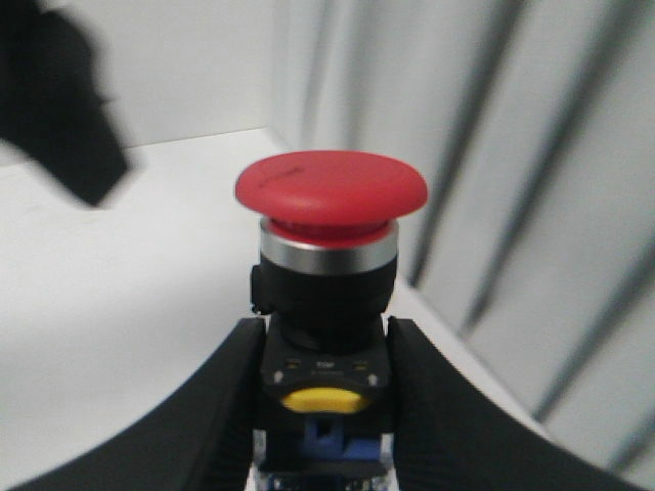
### Less than 1 meter between the lens and the surface at (50, 238)?
A. No B. Yes
B

### At what distance from the camera does the surface at (532, 305) appear?
A. 0.31 meters B. 0.81 meters C. 0.50 meters D. 1.30 meters
C

### What's the distance from my viewpoint to the surface at (33, 63)?
A. 0.19 meters B. 0.04 meters C. 0.09 meters D. 0.40 meters
A

### Let me know whether the surface at (602, 212) is farther from the camera than 0.2 meters.
A. Yes B. No
A

### Nearer to camera: the surface at (44, 353), or the surface at (289, 257)?
A. the surface at (44, 353) B. the surface at (289, 257)
B

### From where this photo was taken, how far away is the surface at (153, 292)?
A. 1.02 meters B. 0.60 meters
B

